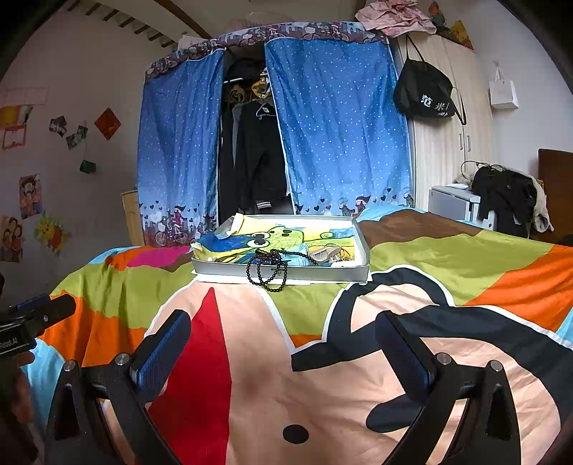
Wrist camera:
Query: How much further away from here is the point at column 394, row 248 than the point at column 290, row 392?
[a] 19.3 cm [b] 39.0 cm [c] 78.6 cm
Result: a
Query: How much further away from here is the point at column 130, row 220 than the point at column 261, row 145?
[a] 44.1 cm [b] 23.3 cm
Result: a
Query: How much further away from here is the point at column 399, row 162 than the point at column 433, row 279?
[a] 96.4 cm [b] 55.6 cm
Result: b
